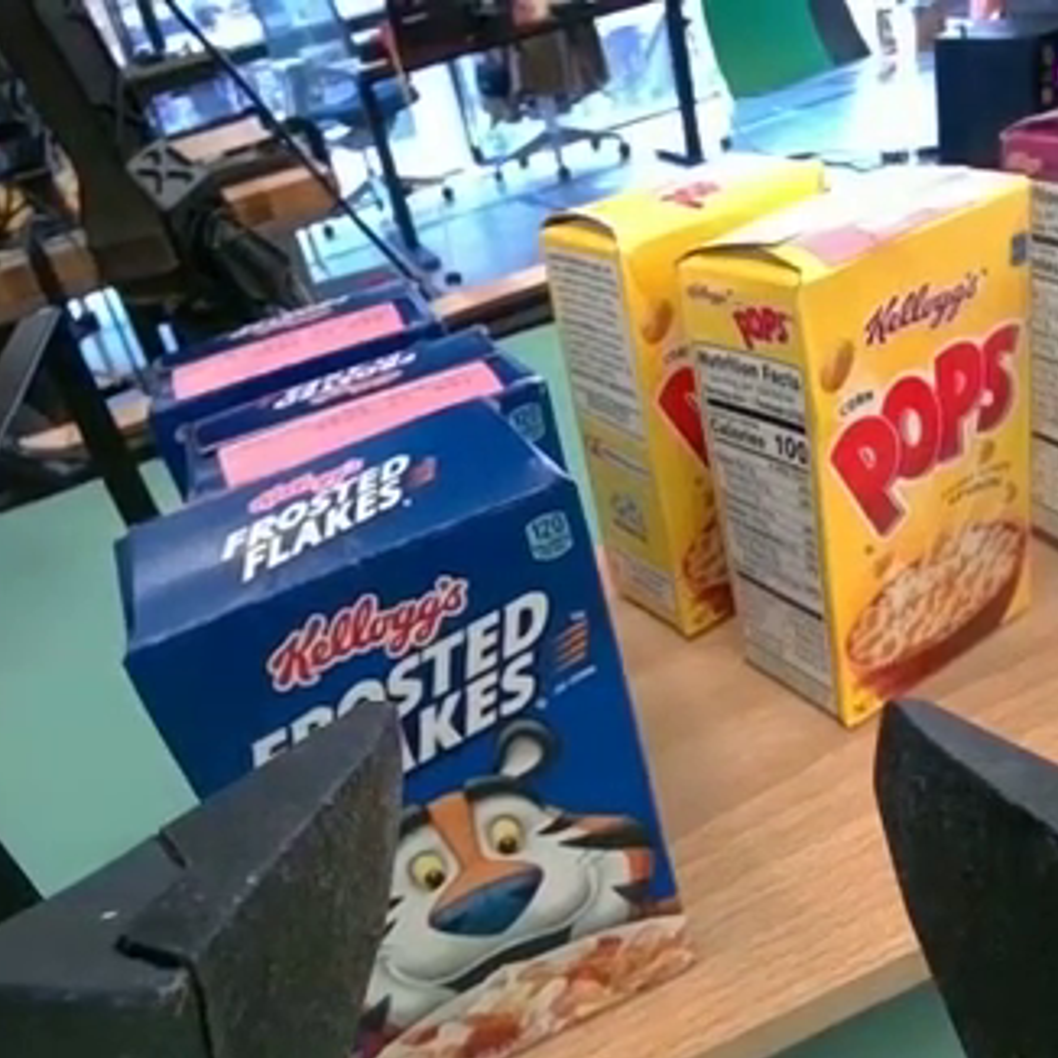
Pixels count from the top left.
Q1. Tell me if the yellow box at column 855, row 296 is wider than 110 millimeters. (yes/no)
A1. No

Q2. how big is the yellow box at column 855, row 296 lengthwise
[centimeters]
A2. About 13.0 centimeters

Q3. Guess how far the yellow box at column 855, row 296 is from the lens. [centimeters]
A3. About 21.3 centimeters

